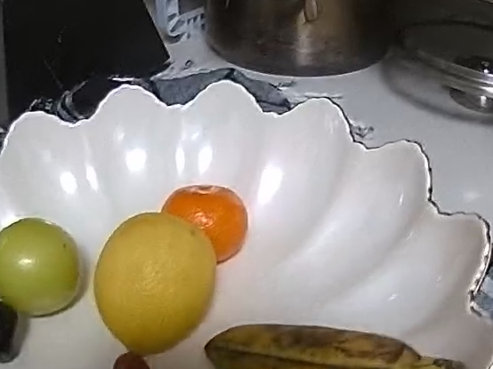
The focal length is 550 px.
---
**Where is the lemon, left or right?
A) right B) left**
B

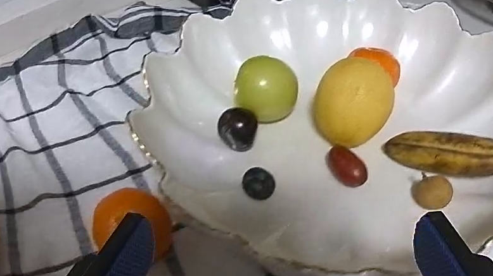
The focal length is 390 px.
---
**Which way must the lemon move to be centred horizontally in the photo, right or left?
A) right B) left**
B

